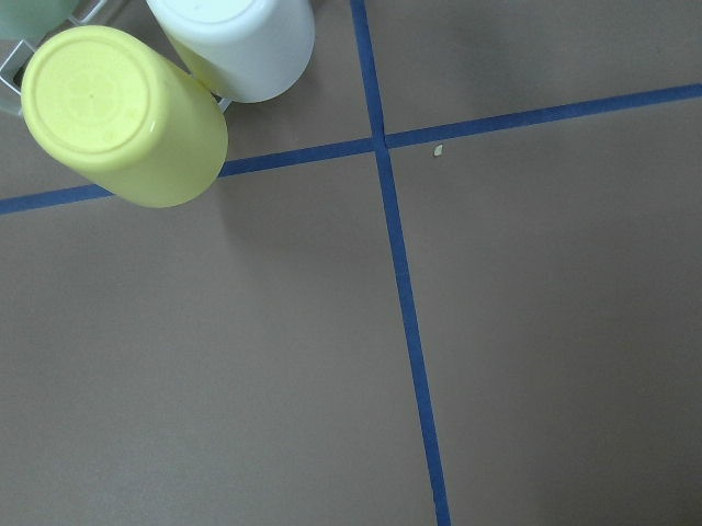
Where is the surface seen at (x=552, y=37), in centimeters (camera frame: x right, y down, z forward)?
(14.1, -16.0, 35.7)

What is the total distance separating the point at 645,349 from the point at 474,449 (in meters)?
0.144

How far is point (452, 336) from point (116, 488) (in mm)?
264

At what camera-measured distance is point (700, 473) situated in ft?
1.233

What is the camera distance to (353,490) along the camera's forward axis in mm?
370

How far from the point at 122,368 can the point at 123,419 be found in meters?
0.036

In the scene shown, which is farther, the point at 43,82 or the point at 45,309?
the point at 45,309

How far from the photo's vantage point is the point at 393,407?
367mm

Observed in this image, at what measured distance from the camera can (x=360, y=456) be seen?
0.369 meters

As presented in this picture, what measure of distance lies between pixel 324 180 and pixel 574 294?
0.197 meters

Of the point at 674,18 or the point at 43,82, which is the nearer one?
the point at 43,82

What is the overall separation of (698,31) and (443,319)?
0.274m

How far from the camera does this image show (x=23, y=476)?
1.190 ft

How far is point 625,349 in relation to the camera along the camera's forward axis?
370 millimetres

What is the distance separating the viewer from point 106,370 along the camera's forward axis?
1.183 feet

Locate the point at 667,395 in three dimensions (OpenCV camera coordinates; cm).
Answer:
(23.1, 9.5, 37.2)

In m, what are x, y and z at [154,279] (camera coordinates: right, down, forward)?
(-0.139, 0.010, 0.358)

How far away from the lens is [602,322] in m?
0.369

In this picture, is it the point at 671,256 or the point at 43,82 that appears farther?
the point at 671,256

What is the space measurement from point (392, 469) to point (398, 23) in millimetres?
317

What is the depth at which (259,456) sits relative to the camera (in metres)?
0.367
